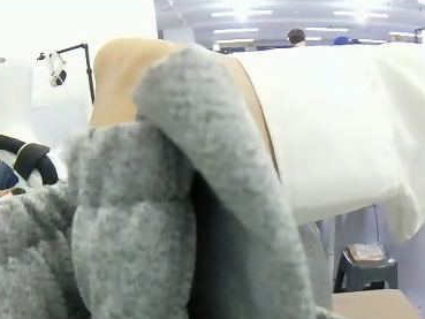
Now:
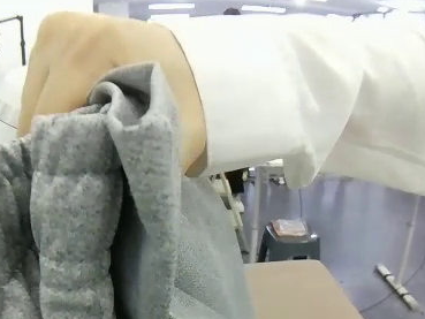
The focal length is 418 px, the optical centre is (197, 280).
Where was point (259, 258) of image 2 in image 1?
[336, 284]
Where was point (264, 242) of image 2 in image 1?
[341, 267]
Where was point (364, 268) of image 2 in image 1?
out of view
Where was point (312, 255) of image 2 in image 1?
[390, 280]
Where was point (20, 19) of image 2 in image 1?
[84, 47]
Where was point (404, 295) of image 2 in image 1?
out of view
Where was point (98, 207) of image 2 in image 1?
moved
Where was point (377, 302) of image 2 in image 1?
out of view
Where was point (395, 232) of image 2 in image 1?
out of view
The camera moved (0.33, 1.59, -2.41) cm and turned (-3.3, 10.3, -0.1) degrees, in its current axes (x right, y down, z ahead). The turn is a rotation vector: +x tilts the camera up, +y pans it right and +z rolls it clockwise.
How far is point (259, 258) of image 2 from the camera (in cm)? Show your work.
Same point in image 1: (336, 284)
Lens distortion: too large to triangulate
Depth ≈ 227.3 cm
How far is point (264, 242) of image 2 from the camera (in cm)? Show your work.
Same point in image 1: (341, 267)
Lens distortion: too large to triangulate
Depth ≈ 219.5 cm
